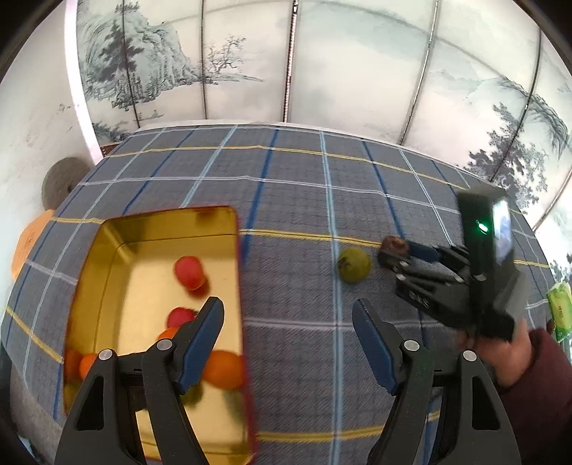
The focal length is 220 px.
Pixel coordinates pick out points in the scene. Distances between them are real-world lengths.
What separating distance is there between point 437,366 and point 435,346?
177 mm

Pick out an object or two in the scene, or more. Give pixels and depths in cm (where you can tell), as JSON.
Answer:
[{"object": "yellow-green fruit", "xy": [354, 265], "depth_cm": 21.4}, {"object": "brown fruit", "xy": [395, 247], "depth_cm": 23.9}, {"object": "dark red sleeve", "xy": [543, 393]}, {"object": "open tin", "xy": [157, 229], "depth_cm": 22.8}]

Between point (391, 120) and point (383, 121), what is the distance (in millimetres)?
36

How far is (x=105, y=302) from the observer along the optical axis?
0.599 ft

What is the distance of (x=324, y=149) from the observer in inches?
16.36

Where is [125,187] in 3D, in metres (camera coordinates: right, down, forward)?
(-0.292, -0.099, 0.309)

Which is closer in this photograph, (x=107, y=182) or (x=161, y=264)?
(x=161, y=264)

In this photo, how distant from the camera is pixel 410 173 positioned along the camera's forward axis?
401mm

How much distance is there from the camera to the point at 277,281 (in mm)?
226

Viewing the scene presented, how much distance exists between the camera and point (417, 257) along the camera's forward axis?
23.5 cm

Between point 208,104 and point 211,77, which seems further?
point 208,104

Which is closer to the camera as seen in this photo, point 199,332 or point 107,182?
point 199,332

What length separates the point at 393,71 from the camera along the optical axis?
0.550 metres

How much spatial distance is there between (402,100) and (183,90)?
103.2 centimetres

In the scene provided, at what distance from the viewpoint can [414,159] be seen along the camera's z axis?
450mm

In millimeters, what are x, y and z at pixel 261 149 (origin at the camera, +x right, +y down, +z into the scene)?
(-48, -180, 397)

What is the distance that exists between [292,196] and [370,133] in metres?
0.683

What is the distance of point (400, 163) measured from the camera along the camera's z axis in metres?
0.423
